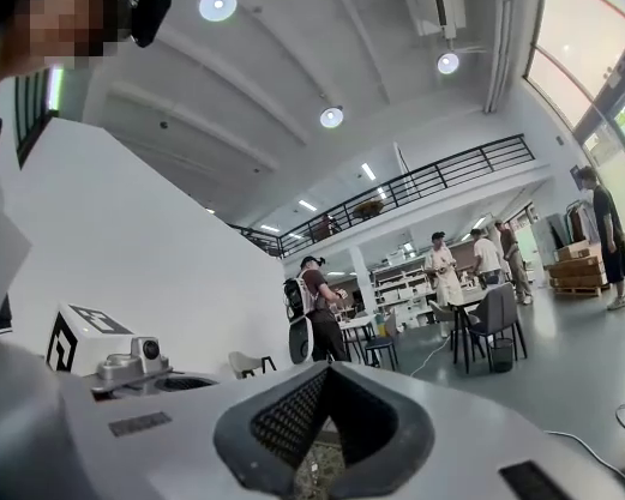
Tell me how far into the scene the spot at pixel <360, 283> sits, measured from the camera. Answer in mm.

4165

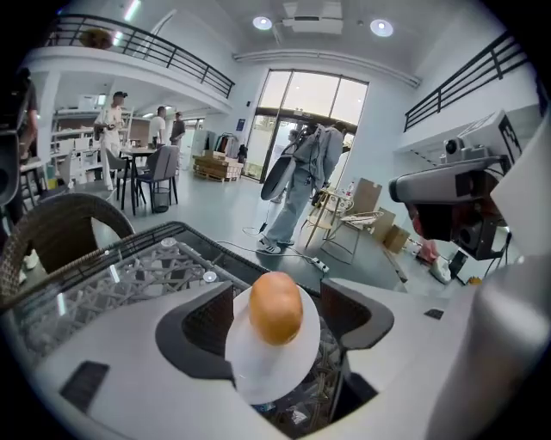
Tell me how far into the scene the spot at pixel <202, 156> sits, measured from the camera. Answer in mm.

3221

